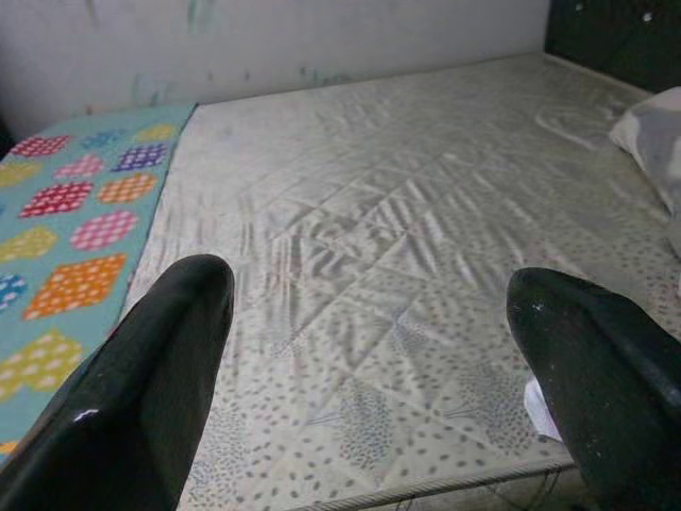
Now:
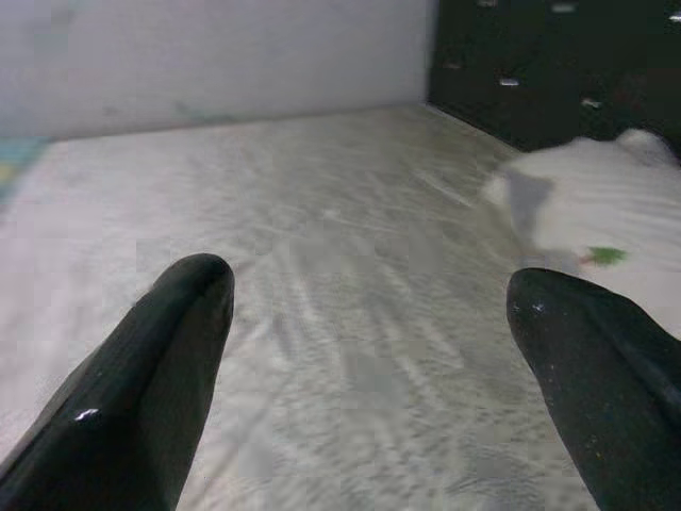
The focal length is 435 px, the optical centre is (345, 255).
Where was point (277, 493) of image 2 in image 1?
[422, 361]
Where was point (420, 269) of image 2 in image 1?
[542, 203]
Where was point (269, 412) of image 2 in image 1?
[410, 306]
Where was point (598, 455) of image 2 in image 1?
on the gripper
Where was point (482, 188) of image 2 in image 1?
[606, 132]
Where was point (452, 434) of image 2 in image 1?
hidden
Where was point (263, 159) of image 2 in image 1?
[382, 112]
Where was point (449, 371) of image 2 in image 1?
hidden
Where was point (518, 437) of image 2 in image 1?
hidden
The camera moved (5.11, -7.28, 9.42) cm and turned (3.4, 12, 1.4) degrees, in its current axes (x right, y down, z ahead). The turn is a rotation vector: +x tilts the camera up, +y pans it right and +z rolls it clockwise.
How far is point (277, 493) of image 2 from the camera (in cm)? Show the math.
In image 1: (422, 361)
Lens distortion: small
Without the rotation = (422, 361) rotated by (-3.4, -12, -1.4) degrees = (333, 386)
Disparity in y = 386 - 493 = -107 px
Pixels from centre = 386 - 255 = 131 px
Depth = (focal length · move down - pixels from centre · move ahead) / disparity = (435 · (-7.28) - 131 · 9.42) / (-107) = (-3166.8 - 1234.02) / (-107) = -4400.82 / (-107) = 41.1 cm
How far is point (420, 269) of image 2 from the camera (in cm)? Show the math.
In image 1: (542, 203)
Lens distortion: small
Without the rotation = (542, 203) rotated by (-3.4, -12, -1.4) degrees = (439, 228)
Disparity in y = 228 - 269 = -41 px
Pixels from centre = 228 - 255 = -27 px
Depth = (focal length · move down - pixels from centre · move ahead) / disparity = (435 · (-7.28) - (-27) · 9.42) / (-41) = (-3166.8 - (-254.34)) / (-41) = -2912.46 / (-41) = 71.0 cm
